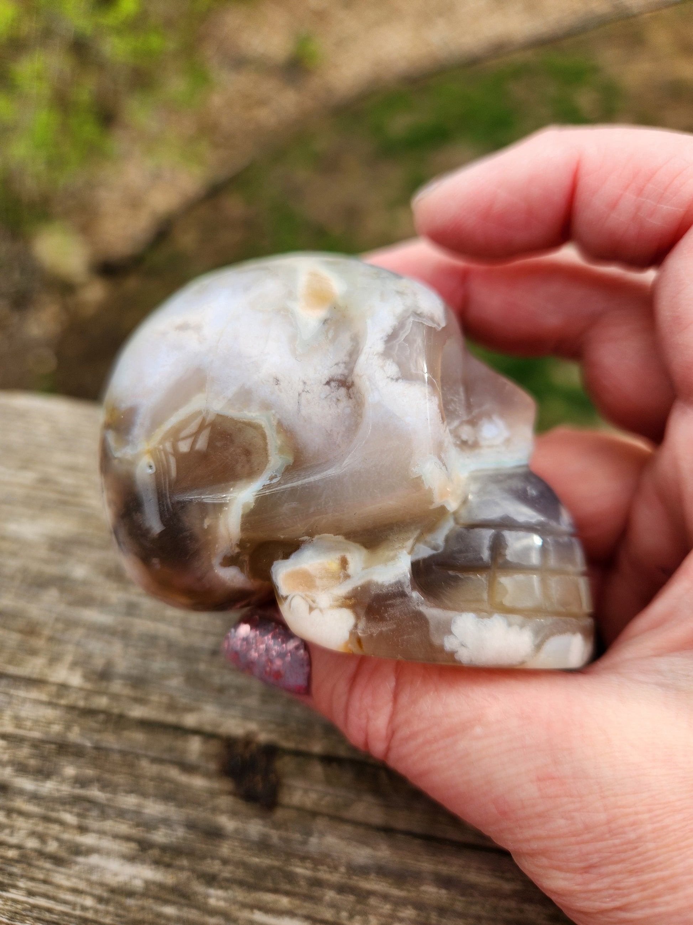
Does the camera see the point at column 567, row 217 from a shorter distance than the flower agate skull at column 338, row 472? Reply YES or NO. NO.
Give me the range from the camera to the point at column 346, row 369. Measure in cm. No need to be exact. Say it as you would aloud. Twelve centimetres.
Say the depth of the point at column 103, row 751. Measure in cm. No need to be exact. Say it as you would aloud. Thirteen centimetres.
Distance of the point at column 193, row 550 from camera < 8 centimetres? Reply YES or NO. NO.
